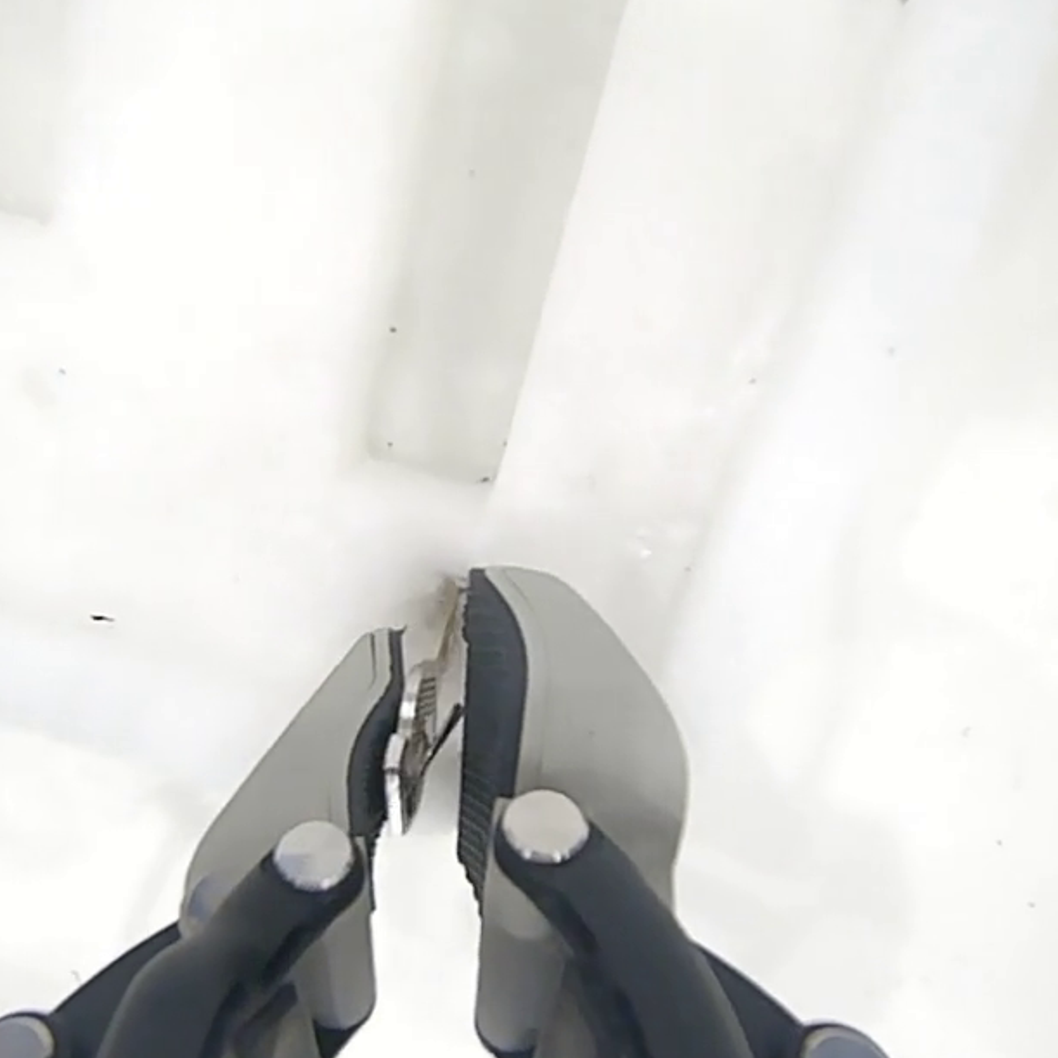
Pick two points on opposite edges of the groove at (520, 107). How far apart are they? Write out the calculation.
True size: about 2.3 cm
Opposite edges: (434, 88), (593, 124)
Size in the image = sqrt((593 - 434)^2 + (124 - 88)^2) = 163 px
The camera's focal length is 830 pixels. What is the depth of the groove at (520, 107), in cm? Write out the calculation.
Distance from the camera = focal length * true size / size in the image = 830 * 2.3 / 163 = 11.7 cm
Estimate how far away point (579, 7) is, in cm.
10.8
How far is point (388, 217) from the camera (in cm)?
11.9
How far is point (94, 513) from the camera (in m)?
0.142
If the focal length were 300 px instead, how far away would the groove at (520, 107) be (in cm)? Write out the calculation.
Distance from the camera = focal length * true size / size in the image = 300 * 2.3 / 163 = 4.2 cm
